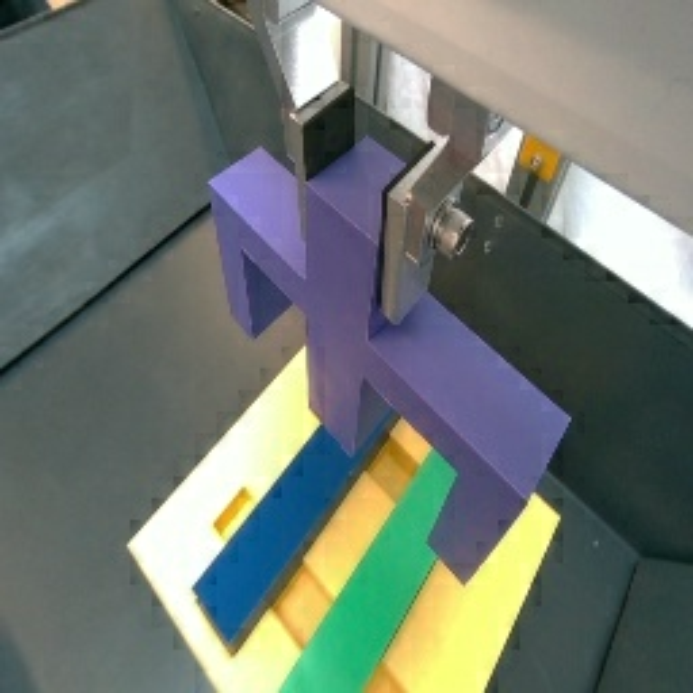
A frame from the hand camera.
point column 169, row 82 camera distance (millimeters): 508
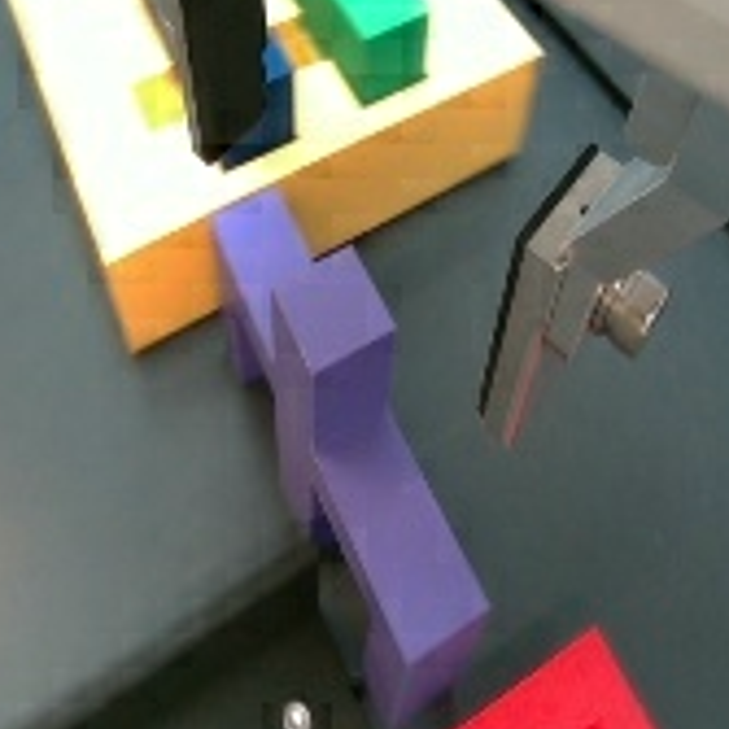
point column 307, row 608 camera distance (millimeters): 257
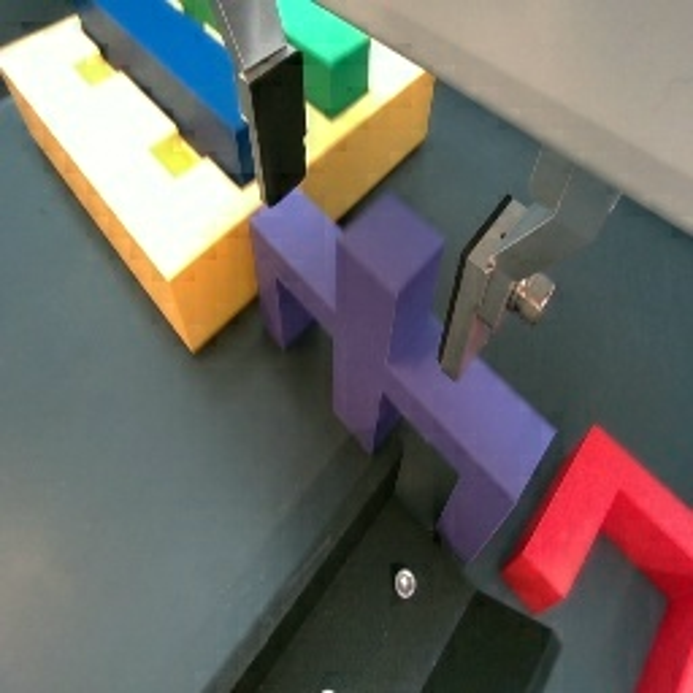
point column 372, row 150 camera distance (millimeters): 297
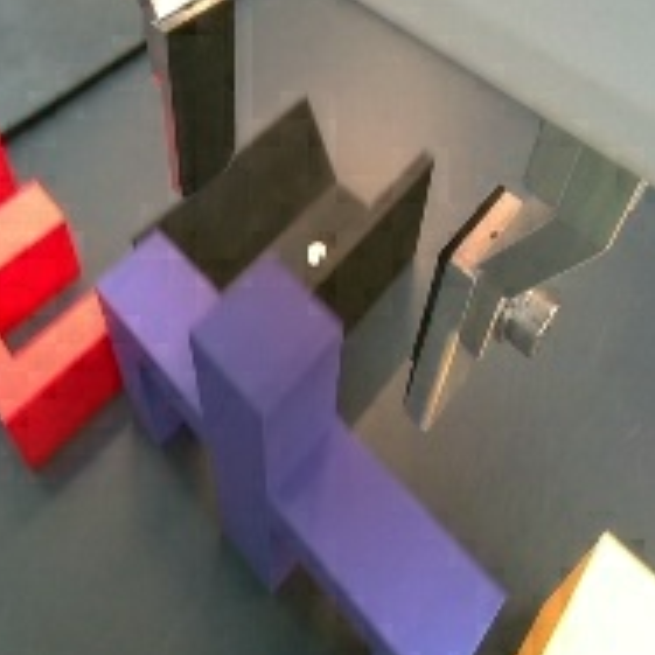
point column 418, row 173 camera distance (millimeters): 266
